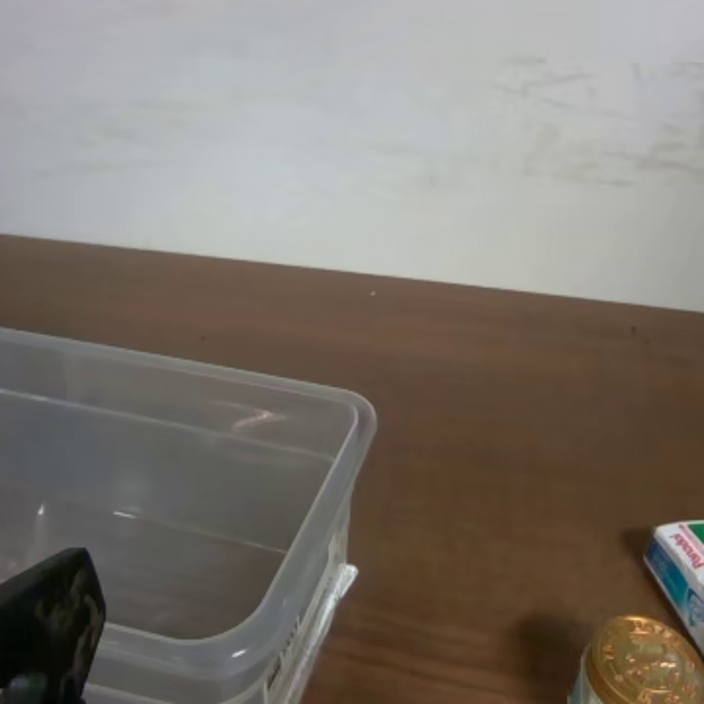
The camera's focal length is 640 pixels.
Query: Give me the fingertip distance to the container at (x=51, y=442).
a) 63.4 cm
b) 28.8 cm
Result: b) 28.8 cm
